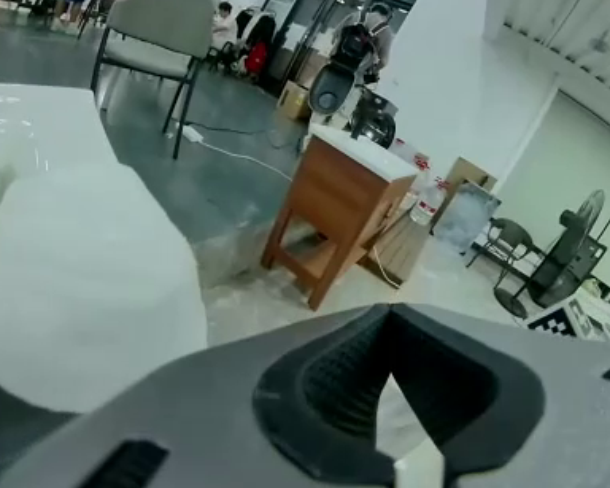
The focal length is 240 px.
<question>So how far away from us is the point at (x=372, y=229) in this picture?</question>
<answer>1.10 metres</answer>
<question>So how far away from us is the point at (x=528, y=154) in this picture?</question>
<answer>2.07 metres</answer>
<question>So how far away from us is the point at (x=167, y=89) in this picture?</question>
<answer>2.05 metres</answer>
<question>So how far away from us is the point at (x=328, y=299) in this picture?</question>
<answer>1.34 metres</answer>
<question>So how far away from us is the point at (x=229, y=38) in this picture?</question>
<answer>3.52 metres</answer>
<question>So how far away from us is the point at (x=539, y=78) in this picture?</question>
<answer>1.59 metres</answer>
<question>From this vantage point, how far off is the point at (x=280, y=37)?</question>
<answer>3.87 metres</answer>
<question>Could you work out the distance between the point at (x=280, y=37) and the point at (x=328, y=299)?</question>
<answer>5.09 metres</answer>
